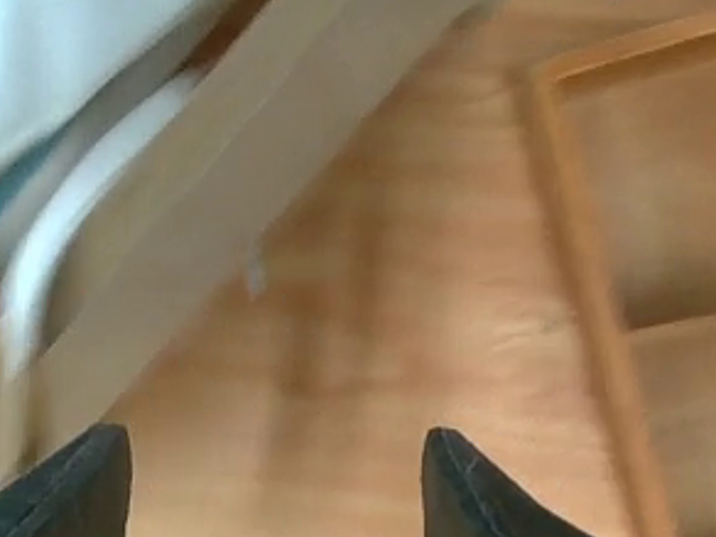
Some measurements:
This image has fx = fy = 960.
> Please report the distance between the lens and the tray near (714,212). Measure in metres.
0.326
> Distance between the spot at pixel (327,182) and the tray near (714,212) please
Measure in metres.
0.132
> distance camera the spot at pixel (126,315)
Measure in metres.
0.202
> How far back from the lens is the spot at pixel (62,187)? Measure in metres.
0.188
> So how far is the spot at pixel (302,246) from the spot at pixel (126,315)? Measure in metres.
0.144
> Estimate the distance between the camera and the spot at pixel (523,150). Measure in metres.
0.336
